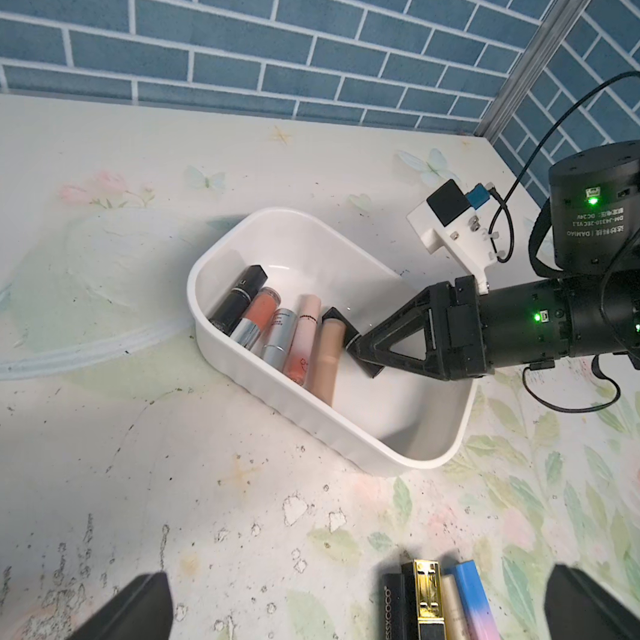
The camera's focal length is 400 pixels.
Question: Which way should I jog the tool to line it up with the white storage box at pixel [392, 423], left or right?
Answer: right

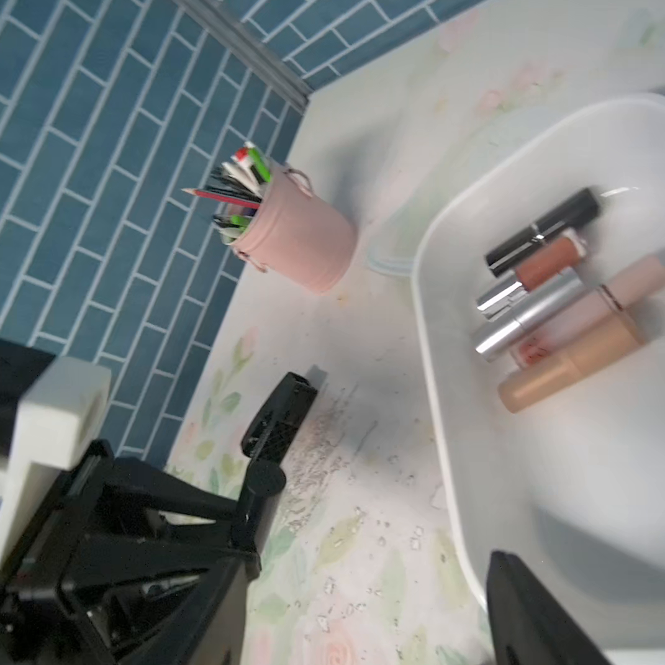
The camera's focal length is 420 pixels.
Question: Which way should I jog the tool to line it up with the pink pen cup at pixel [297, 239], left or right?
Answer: left

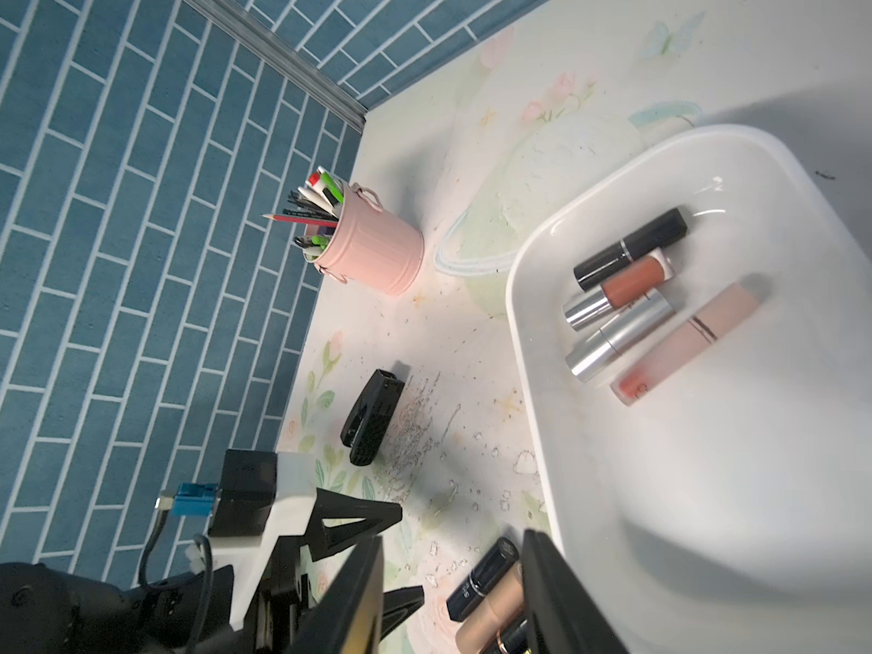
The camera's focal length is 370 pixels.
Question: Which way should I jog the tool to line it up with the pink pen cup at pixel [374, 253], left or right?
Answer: left

